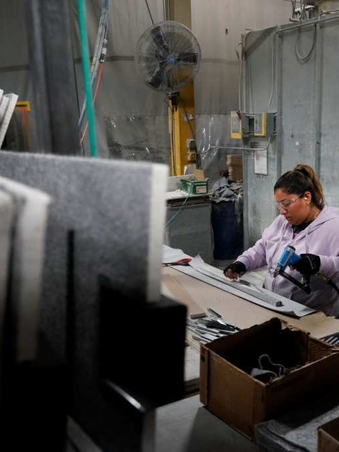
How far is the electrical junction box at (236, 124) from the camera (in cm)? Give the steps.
Endpoints: (236, 110), (236, 139)
Real span ≈ 27.9 cm
Span in the image = 139 - 110 = 29 px
Focal length ≈ 460 px
Distance from the camera = focal length · real span / span in the image = 460 · 27.9 / 29 = 442.6 cm
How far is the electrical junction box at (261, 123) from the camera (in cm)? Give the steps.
Endpoints: (242, 124), (276, 124)
Real span ≈ 31.2 cm
Span in the image = 276 - 242 = 34 px
Distance from the camera = focal length · real span / span in the image = 460 · 31.2 / 34 = 422.1 cm
